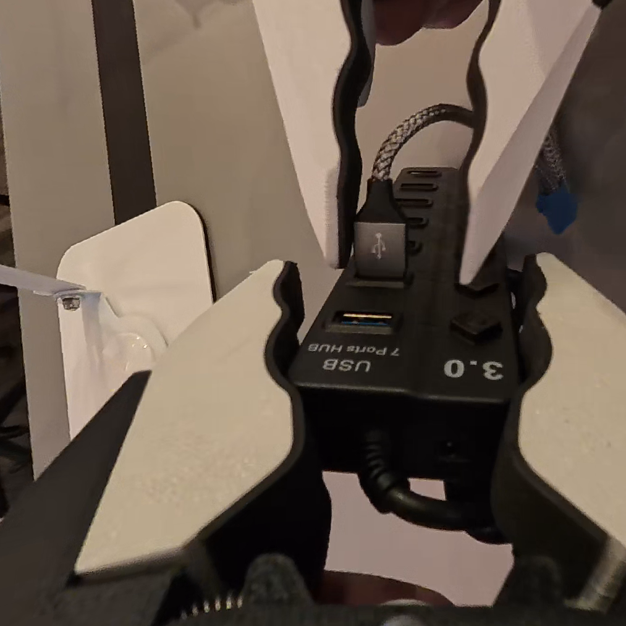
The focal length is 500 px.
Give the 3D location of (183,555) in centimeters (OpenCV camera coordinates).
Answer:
(-1.4, 2.9, 6.6)

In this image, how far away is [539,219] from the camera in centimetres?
22.3

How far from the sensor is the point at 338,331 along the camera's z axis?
0.106 metres

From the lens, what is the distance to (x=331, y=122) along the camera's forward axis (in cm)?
11.1

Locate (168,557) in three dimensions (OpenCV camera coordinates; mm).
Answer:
(-16, 30, 66)

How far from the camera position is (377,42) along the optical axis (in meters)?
0.149

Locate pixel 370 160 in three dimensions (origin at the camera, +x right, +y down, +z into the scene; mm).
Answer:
(37, -88, 282)

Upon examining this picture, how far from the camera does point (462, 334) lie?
99 millimetres

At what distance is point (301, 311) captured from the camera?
0.425 ft

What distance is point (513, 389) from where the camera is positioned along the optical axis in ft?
0.278

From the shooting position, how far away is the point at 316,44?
0.355 feet

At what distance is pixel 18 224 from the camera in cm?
49.6
